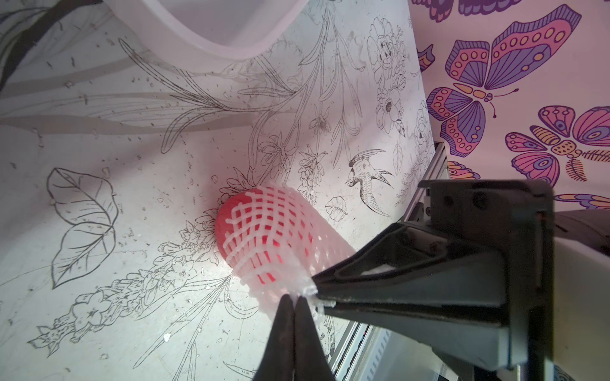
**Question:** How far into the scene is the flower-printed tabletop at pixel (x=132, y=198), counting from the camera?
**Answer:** roughly 14.8 centimetres

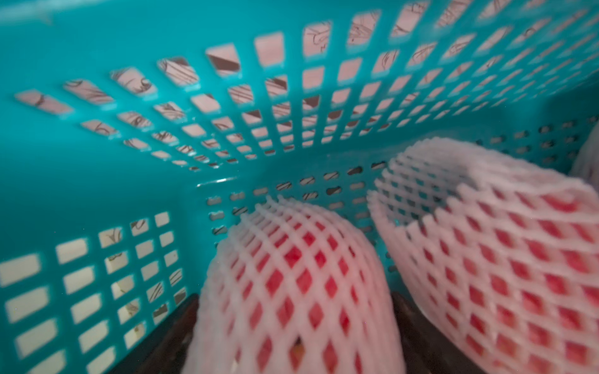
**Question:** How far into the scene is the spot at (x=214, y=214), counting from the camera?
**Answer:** roughly 13.6 centimetres

